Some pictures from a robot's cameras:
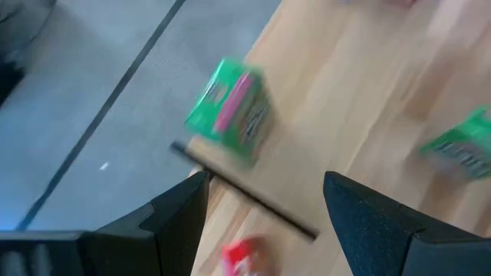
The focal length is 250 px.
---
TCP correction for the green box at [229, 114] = Left: 2.5 centimeters, up: 0.5 centimeters.
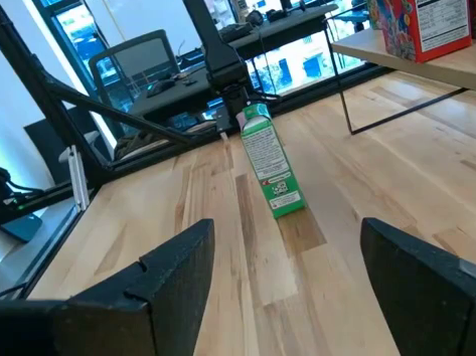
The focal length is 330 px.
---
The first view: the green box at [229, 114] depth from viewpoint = 20.4 centimeters.
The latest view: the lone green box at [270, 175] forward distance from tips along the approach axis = 25.5 centimeters.
